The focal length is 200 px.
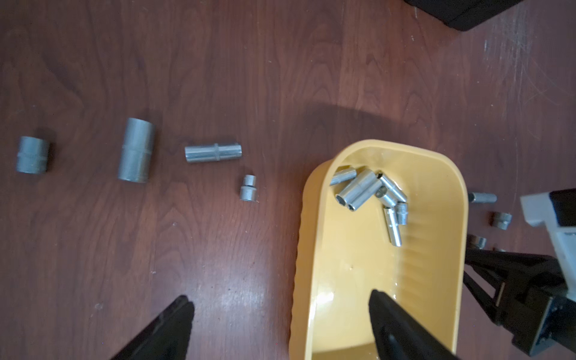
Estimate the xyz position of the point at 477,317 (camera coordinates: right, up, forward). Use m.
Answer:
(0.293, -0.188, 0.304)

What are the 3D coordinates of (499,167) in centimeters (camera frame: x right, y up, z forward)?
(33.4, 2.4, 31.3)

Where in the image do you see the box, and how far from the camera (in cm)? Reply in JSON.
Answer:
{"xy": [384, 282], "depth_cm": 24.9}

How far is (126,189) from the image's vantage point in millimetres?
170

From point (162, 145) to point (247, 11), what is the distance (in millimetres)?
147

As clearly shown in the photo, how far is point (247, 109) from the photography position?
199 millimetres

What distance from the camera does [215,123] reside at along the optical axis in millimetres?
191

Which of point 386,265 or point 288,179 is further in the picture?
point 386,265

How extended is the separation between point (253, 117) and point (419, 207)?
0.218 meters

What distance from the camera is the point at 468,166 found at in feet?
0.966

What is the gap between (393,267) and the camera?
25.3cm

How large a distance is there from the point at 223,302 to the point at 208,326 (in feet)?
0.077

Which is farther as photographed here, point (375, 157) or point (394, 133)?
point (394, 133)

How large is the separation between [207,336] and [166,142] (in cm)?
17.3

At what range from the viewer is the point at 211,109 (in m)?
0.189

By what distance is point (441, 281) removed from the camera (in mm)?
220

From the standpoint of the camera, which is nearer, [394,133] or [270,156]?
[270,156]

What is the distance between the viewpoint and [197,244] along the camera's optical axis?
0.187 meters
